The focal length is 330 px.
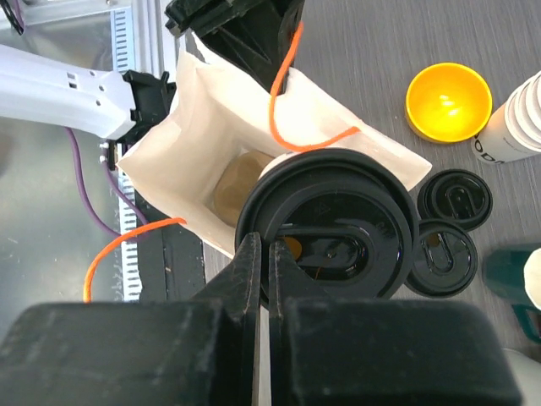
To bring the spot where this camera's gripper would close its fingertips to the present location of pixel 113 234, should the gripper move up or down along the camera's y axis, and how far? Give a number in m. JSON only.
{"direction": "down", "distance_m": 0.031}

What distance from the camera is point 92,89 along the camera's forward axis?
339mm

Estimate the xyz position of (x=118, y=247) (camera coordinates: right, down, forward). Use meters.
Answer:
(-0.238, 0.070, 0.512)

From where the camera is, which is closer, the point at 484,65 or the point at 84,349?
the point at 84,349

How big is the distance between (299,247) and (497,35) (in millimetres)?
561

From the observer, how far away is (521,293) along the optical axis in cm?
36.0

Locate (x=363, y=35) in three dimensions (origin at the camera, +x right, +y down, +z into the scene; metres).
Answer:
(0.147, -0.267, 0.525)

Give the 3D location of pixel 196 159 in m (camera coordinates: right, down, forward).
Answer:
(-0.078, -0.045, 0.343)

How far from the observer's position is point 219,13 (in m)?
0.193

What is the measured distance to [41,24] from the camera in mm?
583

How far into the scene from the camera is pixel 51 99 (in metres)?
0.309

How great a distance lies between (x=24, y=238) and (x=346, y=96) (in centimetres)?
56.2

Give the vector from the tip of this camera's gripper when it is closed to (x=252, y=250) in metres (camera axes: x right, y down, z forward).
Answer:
(-0.004, -0.001, -0.030)

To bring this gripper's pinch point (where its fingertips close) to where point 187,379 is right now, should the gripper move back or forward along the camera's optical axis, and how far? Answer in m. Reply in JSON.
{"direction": "back", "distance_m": 0.111}

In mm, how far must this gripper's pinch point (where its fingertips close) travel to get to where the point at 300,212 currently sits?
21

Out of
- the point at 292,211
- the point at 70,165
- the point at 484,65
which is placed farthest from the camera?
the point at 70,165

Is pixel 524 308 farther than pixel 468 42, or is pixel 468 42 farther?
pixel 468 42

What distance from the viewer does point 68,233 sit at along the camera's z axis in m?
0.524

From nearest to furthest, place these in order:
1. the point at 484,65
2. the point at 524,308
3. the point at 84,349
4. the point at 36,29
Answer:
the point at 84,349 < the point at 524,308 < the point at 484,65 < the point at 36,29

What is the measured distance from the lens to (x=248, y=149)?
467mm

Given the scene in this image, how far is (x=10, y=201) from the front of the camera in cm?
54.2

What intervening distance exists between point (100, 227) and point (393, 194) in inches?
19.45

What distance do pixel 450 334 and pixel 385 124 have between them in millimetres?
513

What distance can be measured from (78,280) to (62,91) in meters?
0.317

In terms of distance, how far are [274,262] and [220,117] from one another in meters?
0.261

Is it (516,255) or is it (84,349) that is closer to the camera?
(84,349)

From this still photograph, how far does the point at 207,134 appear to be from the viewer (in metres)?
0.333
